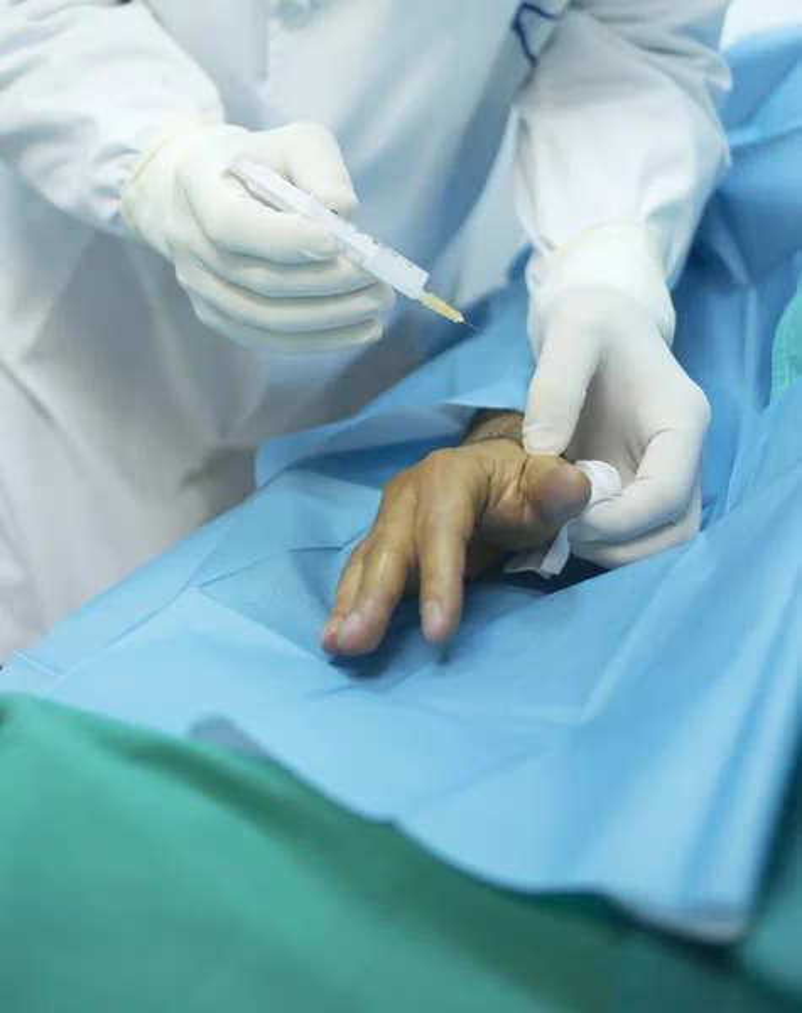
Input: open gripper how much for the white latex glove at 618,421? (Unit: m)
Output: around 0.087 m
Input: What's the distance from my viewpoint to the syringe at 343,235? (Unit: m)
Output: around 0.681 m
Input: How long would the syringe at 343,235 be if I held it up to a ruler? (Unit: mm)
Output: around 133 mm
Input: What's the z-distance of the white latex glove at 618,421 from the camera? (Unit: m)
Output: around 0.732 m
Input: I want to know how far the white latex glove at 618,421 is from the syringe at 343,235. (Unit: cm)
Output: around 16.6 cm
